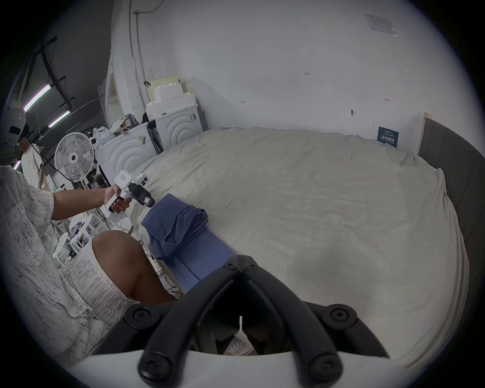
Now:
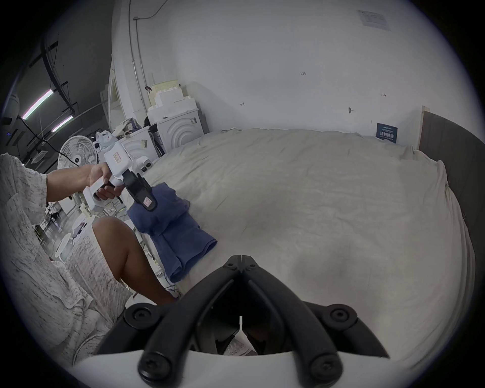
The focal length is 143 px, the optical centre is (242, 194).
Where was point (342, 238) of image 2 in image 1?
[347, 245]
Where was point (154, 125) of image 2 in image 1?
[153, 121]
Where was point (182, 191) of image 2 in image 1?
[183, 192]
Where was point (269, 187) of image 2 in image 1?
[275, 191]
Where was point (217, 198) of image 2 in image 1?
[222, 202]
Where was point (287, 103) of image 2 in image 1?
[289, 102]
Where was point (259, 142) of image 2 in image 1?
[261, 142]
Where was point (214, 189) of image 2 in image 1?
[218, 191]
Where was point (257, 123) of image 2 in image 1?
[258, 121]
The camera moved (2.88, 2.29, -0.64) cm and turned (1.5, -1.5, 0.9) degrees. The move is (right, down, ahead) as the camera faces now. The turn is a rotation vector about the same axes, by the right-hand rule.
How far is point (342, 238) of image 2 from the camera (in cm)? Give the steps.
Same point in image 1: (347, 245)
Lens distortion: too large to triangulate
Depth ≈ 25.1 cm
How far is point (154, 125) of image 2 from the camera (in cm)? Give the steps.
Same point in image 1: (153, 121)
Lens distortion: too large to triangulate
Depth ≈ 119.3 cm
